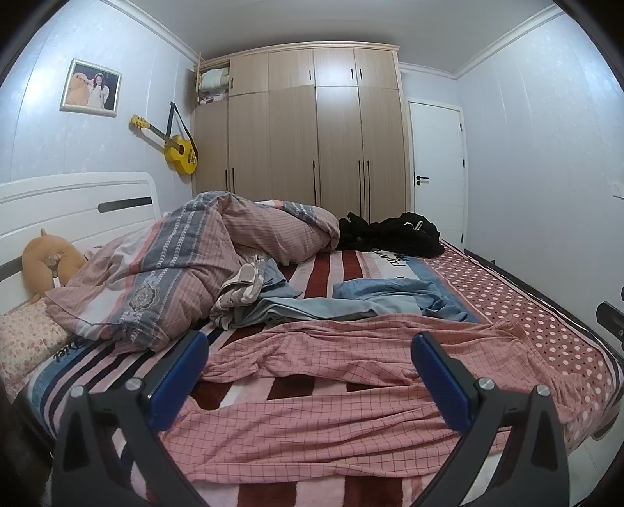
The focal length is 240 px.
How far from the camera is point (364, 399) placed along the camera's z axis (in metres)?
0.338

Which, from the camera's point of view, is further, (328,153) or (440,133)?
(440,133)

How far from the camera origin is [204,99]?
6.301 ft

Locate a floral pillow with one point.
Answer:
[27,343]

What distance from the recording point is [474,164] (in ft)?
7.504

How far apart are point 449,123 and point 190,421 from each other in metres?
3.488

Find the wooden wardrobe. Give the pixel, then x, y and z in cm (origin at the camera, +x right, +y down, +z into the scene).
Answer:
(312, 137), at (2.3, -116.0, 200.1)

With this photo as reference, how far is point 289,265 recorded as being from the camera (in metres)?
1.119

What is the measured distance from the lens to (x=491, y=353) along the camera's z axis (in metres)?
0.359

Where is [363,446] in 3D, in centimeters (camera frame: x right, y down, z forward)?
(7.3, 25.0, 24.8)

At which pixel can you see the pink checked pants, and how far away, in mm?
(331,429), 292 mm

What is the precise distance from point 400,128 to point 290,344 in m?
2.240

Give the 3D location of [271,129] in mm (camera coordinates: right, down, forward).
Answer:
(-366, -1257, 1990)

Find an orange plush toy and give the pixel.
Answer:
(47,257)

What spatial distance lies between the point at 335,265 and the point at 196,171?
1.928m

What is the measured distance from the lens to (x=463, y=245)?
2.791 m

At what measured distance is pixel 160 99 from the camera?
4.644ft

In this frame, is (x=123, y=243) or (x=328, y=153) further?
(x=328, y=153)

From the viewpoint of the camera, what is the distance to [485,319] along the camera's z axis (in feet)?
1.678

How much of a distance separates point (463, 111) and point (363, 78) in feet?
5.173

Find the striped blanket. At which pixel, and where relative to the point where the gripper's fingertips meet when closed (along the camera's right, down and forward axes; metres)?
(335, 269), offset (0.111, -0.005, 0.890)

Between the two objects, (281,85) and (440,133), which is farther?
(440,133)
